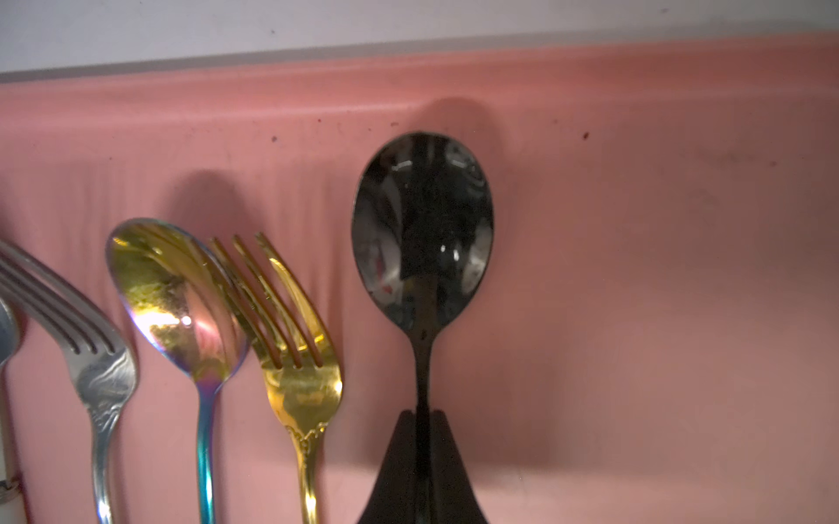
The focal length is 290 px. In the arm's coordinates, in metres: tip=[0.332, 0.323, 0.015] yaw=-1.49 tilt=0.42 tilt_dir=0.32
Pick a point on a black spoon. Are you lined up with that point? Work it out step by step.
Black spoon: pixel (422, 227)
Where the gripper would land: (422, 427)
Gap right in the image ≈ 0.000 m
Gap up in the image ≈ 0.059 m
Image right, in the arm's axes = (cos(yaw), sin(yaw)) = (cos(-1.49), sin(-1.49)) = (0.081, -0.997)
Image up, in the arm's axes = (-sin(yaw), cos(yaw)) = (0.997, 0.081)
Move = gap right · image right + gap up · image up = 0.000 · (0.081, -0.997) + 0.059 · (0.997, 0.081) = (0.059, 0.005) m
Goal = tip + move = (0.332, 0.323) + (0.059, 0.005) = (0.391, 0.328) m
Distance to move = √(0.059² + 0.005²) = 0.059 m
Lined up (within 0.02 m)? 0.059 ≥ 0.02, so no
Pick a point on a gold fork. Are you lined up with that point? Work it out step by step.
Gold fork: pixel (299, 386)
Where the gripper would land: (422, 427)
Gap right in the image ≈ -0.041 m
Gap up in the image ≈ 0.011 m
Image right, in the arm's axes = (cos(yaw), sin(yaw)) = (cos(-1.49), sin(-1.49)) = (0.081, -0.997)
Image up, in the arm's axes = (-sin(yaw), cos(yaw)) = (0.997, 0.081)
Move = gap right · image right + gap up · image up = -0.041 · (0.081, -0.997) + 0.011 · (0.997, 0.081) = (0.008, 0.042) m
Goal = tip + move = (0.332, 0.323) + (0.008, 0.042) = (0.340, 0.365) m
Distance to move = √(0.008² + 0.042²) = 0.043 m
Lined up (within 0.02 m)? 0.043 ≥ 0.02, so no
